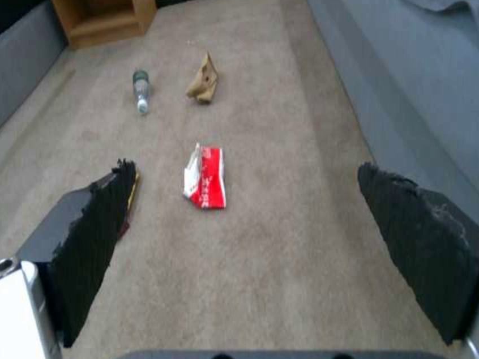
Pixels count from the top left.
Along its longest axis, how long is the red-and-white wrapper, in cm?

15.9 cm

Of the red-and-white wrapper and the bottle, which one is farther from the camera?

the bottle

